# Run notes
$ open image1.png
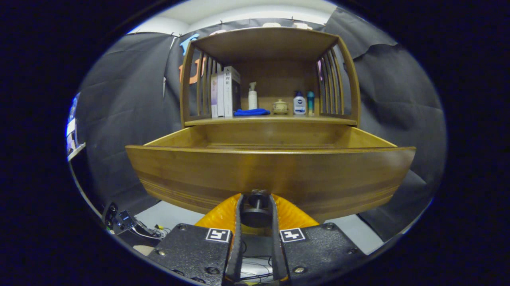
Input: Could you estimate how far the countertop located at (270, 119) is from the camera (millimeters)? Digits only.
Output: 311
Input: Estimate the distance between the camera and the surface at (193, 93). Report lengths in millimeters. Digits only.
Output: 883
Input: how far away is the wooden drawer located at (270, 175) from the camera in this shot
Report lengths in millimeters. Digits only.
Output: 134
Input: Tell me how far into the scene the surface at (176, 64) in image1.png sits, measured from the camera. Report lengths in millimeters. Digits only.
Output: 771
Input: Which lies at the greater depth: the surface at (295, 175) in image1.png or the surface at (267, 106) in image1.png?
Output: surface at (267, 106) in image1.png
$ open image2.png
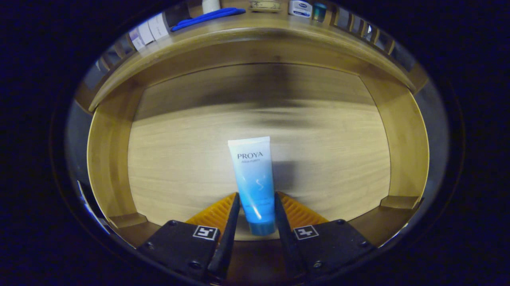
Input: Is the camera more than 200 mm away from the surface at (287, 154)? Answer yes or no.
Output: No.
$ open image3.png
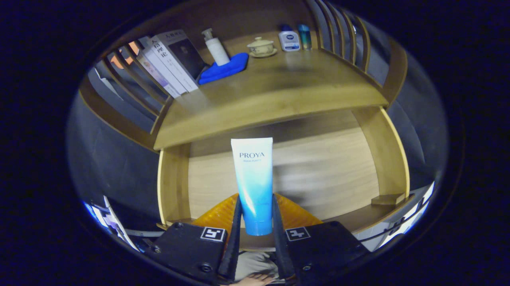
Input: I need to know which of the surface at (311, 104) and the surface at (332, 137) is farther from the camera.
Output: surface at (332, 137)
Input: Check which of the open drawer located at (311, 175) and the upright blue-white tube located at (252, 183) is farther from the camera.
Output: open drawer
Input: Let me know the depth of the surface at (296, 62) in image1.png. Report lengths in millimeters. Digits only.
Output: 529
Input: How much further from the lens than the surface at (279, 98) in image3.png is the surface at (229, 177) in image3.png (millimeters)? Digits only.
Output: 84
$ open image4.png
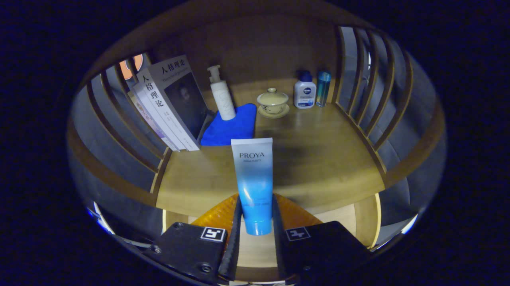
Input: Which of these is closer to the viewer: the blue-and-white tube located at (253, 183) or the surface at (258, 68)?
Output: blue-and-white tube located at (253, 183)
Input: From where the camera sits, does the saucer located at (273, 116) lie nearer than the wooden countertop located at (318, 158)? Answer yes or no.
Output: No.
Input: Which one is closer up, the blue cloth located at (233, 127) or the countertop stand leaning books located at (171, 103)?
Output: countertop stand leaning books
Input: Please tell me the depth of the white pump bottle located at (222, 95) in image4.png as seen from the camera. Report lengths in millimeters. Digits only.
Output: 292
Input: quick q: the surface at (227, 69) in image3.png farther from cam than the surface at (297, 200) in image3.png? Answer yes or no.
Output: Yes.
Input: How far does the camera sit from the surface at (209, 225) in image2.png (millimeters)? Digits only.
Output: 71
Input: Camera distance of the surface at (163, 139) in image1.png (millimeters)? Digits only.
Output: 232
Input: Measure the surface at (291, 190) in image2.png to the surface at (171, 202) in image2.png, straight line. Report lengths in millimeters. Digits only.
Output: 159
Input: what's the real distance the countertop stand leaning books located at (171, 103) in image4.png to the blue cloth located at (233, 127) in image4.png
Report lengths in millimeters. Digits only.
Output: 159
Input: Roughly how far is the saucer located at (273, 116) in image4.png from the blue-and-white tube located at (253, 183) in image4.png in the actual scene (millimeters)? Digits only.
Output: 241
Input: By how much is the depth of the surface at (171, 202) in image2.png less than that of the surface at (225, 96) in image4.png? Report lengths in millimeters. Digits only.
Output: 172
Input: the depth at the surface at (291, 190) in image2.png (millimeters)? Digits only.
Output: 131
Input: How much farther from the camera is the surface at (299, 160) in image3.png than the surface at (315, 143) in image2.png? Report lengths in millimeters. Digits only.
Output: 118
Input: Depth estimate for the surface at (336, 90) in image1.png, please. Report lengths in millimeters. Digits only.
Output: 382
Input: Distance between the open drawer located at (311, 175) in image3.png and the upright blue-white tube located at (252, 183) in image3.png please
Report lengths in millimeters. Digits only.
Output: 172
